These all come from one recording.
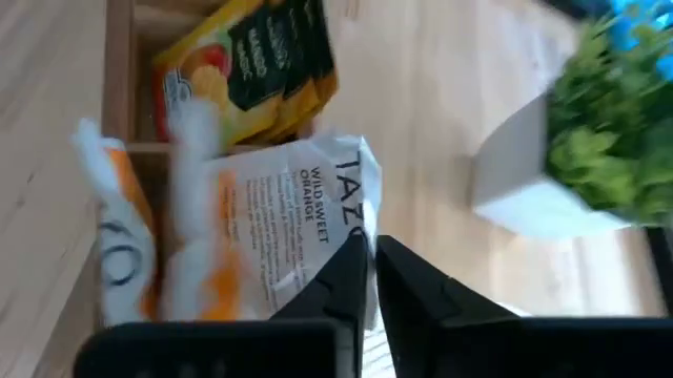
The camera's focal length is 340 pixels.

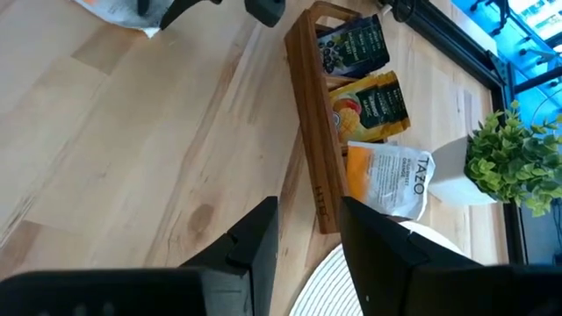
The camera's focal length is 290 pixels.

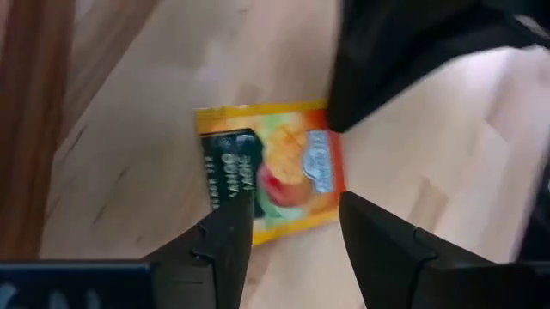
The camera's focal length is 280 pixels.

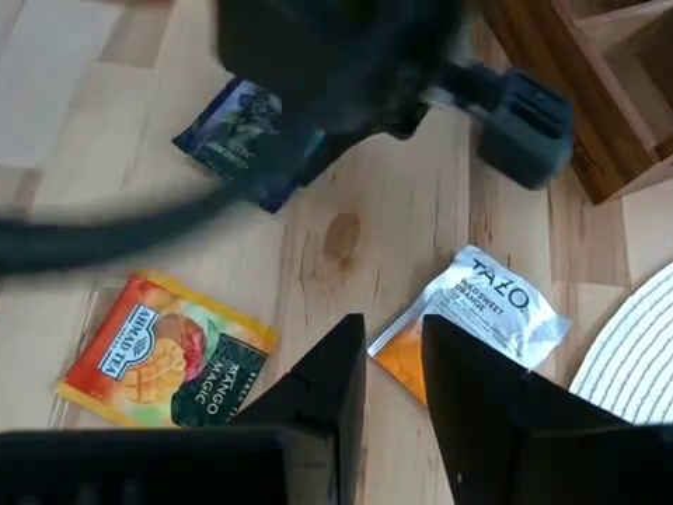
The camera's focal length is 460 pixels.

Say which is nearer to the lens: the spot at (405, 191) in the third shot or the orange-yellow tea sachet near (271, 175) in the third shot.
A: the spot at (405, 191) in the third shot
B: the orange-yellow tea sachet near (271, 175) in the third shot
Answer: B
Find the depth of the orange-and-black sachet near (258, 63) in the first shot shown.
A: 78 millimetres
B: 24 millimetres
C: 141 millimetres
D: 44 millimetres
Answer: C
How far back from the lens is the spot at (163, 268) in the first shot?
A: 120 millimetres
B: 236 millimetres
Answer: A
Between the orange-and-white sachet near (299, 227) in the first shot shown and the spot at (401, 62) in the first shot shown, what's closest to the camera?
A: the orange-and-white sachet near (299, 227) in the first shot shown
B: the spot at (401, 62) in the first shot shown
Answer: A
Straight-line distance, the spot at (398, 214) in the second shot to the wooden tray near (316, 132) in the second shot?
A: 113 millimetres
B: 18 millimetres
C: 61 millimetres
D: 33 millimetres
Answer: A
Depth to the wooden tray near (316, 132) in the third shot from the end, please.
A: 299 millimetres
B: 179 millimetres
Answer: A
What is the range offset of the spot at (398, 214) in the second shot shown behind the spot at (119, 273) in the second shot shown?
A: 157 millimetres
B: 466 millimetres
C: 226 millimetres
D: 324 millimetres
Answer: C
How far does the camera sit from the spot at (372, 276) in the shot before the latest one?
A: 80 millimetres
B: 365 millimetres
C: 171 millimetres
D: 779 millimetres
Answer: A
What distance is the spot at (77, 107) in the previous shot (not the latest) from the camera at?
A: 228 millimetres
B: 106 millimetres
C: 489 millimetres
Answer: B
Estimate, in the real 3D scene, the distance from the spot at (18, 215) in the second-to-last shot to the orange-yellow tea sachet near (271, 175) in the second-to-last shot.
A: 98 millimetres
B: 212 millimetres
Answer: A
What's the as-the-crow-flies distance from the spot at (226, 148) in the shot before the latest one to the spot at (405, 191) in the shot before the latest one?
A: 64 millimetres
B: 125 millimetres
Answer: B
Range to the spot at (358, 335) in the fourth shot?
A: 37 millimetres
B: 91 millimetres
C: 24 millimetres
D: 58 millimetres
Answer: B
